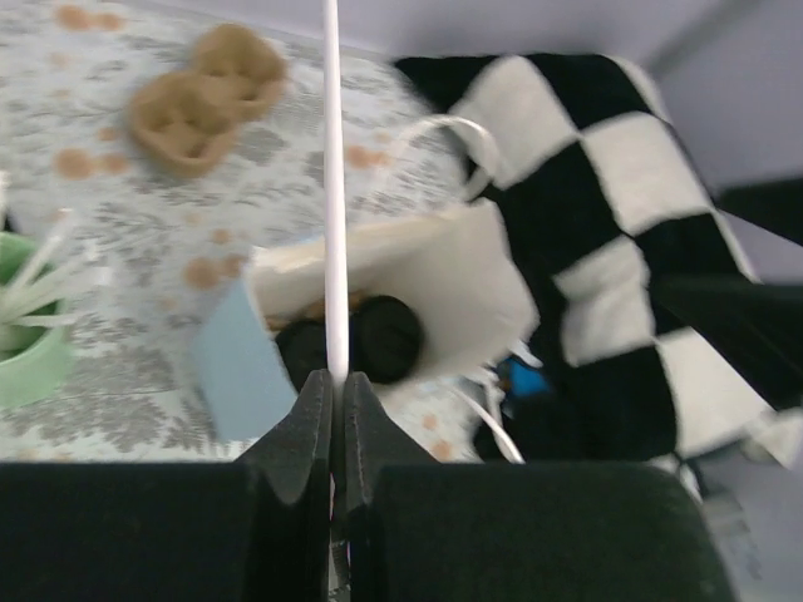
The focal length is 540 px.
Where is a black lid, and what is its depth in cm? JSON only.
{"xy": [387, 326], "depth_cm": 52.8}
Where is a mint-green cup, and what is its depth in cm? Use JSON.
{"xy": [10, 383], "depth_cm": 41.0}
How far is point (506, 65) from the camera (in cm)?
73.5
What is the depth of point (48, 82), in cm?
60.7
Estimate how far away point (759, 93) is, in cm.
81.8
